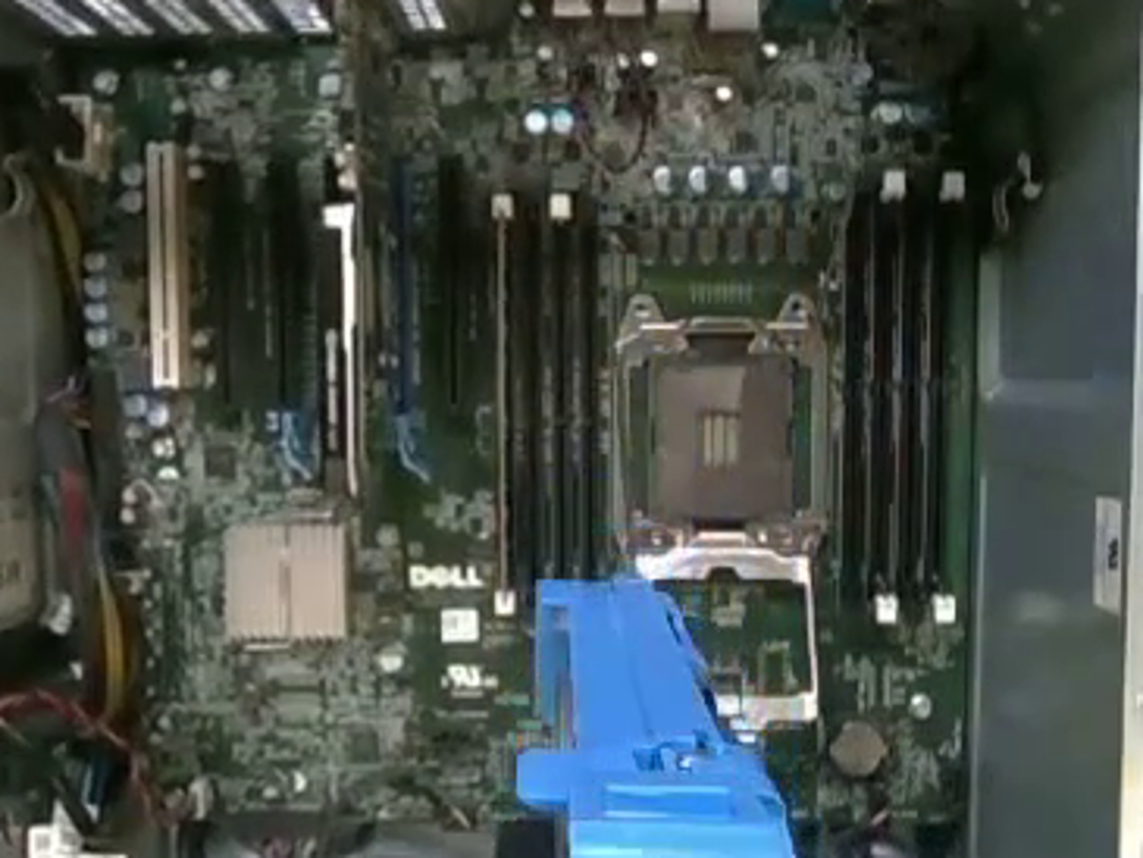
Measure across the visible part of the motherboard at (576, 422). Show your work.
Real size ≈ 31.3 cm
Endpoints: (117, 461), (969, 390)
Size in pixels = sqrt((969 - 117)^2 + (461 - 390)^2) = 855 px
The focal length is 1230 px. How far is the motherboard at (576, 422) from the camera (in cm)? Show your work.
Distance from the camera = focal length * real size / size in pixels = 1230 * 31.3 / 855 = 45.0 cm
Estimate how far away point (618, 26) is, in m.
0.432
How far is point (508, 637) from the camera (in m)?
0.456
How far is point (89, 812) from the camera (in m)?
0.420
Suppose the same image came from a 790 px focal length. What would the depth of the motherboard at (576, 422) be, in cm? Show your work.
Distance from the camera = focal length * real size / size in pixels = 790 * 31.3 / 855 = 28.9 cm
